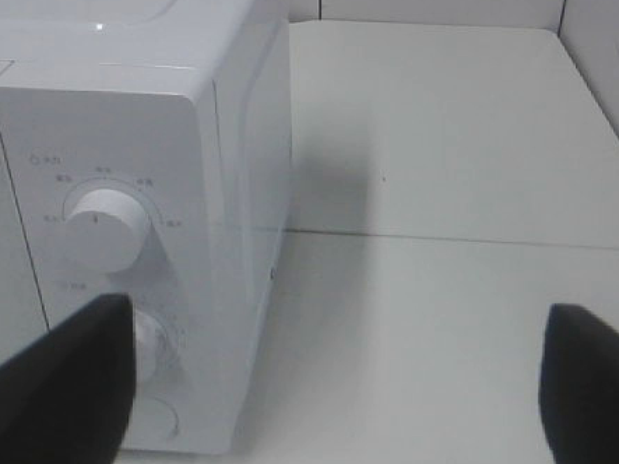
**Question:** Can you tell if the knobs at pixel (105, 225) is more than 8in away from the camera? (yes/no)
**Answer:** yes

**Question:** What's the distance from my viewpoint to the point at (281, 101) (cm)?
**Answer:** approx. 54.0cm

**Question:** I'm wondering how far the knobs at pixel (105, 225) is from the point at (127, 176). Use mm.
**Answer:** approx. 24mm

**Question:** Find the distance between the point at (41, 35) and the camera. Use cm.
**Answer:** approx. 35.2cm

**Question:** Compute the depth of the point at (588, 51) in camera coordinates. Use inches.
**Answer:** approx. 33.0in

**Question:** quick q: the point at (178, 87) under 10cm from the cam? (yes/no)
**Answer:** no

